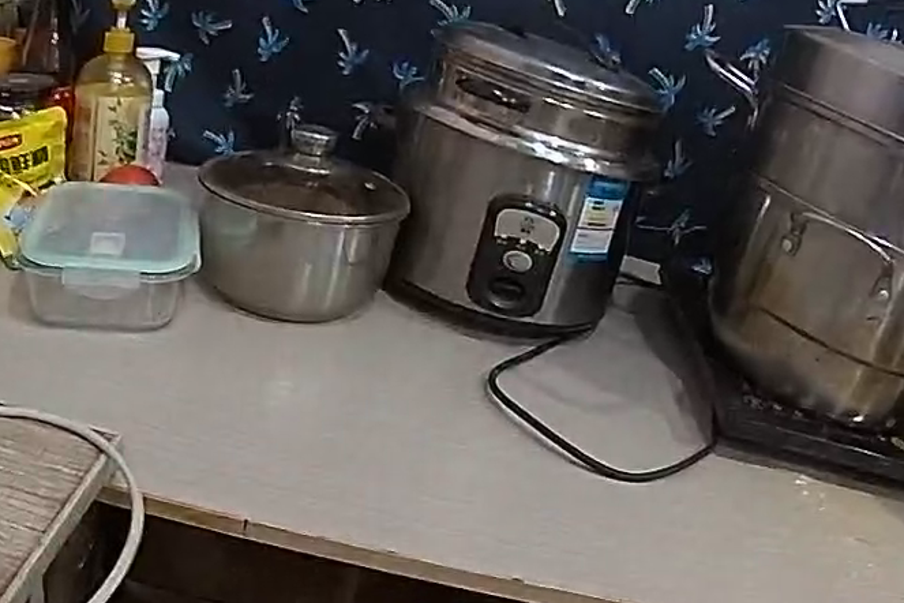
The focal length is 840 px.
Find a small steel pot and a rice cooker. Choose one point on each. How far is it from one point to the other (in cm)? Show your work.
Small steel pot: at (304, 235), depth ~ 69.3 cm
Rice cooker: at (529, 180), depth ~ 69.2 cm
Difference in the image plane ~ 19.9 cm
Depth difference = 69.3 - 69.2 = 0.1 cm
Straight-line distance = sqrt(difference in the image plane**2 + depth difference**2) = sqrt(19.9**2 + 0.1**2) = 19.9 cm
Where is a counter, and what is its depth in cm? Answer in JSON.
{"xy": [413, 453], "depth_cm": 60.2}
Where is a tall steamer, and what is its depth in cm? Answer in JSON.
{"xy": [877, 221], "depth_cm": 57.0}
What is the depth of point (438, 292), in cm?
77.0
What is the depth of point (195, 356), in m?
0.662
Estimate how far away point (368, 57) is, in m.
0.946
